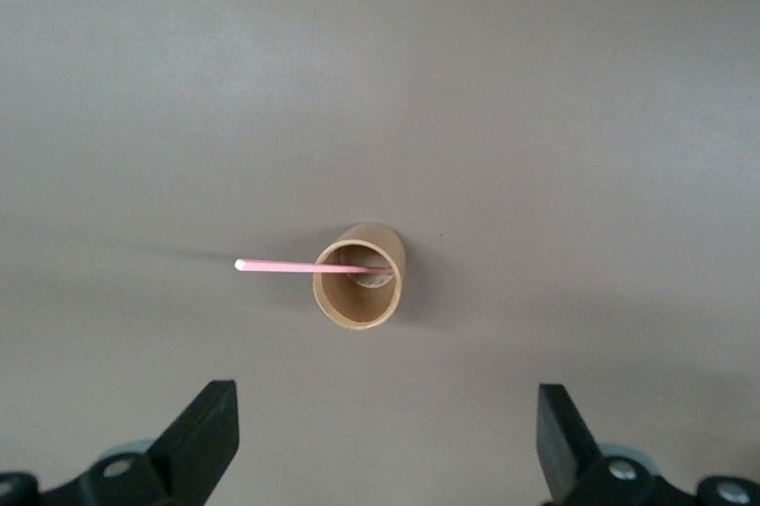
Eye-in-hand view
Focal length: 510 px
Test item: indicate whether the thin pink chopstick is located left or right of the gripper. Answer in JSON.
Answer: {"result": "left"}
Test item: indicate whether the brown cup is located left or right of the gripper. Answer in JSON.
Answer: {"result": "left"}
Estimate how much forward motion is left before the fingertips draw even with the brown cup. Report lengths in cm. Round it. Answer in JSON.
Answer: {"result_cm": 35}
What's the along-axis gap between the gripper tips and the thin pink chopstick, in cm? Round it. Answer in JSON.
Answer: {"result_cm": 21}
